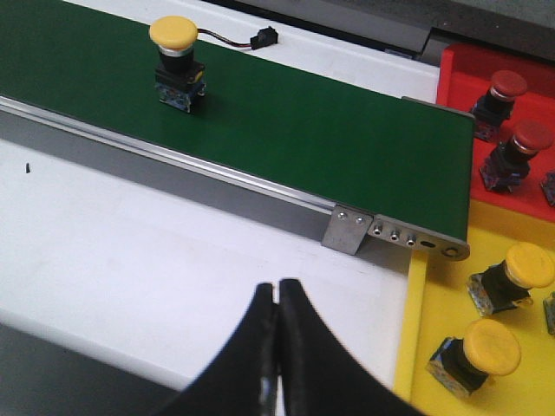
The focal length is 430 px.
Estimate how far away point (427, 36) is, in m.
0.57
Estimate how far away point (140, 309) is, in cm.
35.8
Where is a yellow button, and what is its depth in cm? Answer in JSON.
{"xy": [490, 346], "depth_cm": 29.1}
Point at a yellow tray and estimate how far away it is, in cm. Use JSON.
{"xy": [440, 309], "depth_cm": 38.1}
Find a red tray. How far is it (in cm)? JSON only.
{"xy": [469, 65], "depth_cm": 56.5}
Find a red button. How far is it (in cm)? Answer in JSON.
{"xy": [507, 82], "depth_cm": 45.2}
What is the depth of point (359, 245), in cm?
41.3
